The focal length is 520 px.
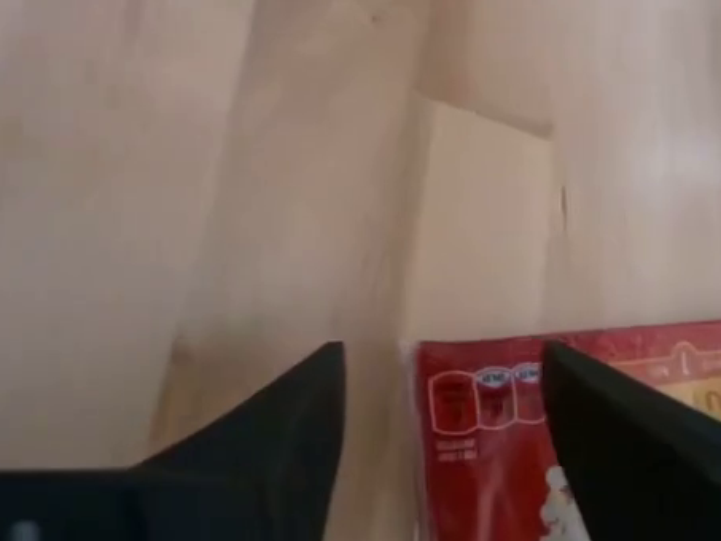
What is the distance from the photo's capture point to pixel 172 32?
4.93 inches

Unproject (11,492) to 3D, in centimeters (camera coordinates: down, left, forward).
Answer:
(1.5, 2.4, 3.7)

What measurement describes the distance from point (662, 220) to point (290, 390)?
0.466 ft

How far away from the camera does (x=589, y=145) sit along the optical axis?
6.25 inches

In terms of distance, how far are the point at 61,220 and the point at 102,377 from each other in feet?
0.11

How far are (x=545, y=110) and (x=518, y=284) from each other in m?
0.06

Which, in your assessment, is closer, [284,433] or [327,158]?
[284,433]

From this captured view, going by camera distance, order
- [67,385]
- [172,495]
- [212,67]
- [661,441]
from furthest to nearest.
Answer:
1. [212,67]
2. [67,385]
3. [661,441]
4. [172,495]

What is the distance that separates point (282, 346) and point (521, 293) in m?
0.07

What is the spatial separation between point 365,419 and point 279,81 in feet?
0.28

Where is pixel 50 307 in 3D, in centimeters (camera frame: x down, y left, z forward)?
(0.7, 6.0, 10.5)

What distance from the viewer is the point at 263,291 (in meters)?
0.12

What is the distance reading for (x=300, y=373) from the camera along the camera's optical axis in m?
0.09

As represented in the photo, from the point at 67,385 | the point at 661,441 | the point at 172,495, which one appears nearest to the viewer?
the point at 172,495

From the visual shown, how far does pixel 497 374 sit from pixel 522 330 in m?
0.02

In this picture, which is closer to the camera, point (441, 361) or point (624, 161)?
point (441, 361)

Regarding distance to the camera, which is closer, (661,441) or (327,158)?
(661,441)

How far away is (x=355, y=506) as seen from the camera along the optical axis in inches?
4.51

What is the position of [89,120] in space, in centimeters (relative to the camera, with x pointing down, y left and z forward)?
(-3.2, 5.7, 11.5)

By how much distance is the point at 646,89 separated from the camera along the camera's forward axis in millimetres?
173

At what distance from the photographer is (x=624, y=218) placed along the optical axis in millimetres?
157

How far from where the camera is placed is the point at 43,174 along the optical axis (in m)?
0.11

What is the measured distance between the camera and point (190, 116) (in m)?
0.12
